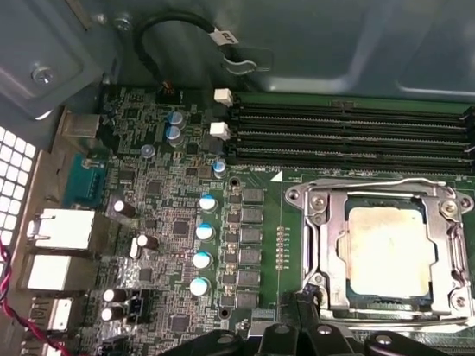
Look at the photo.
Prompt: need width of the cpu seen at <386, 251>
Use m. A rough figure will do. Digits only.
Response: 0.05

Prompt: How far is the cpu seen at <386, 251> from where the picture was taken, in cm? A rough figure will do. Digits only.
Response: 17

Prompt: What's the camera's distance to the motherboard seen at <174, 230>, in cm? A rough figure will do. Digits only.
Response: 18

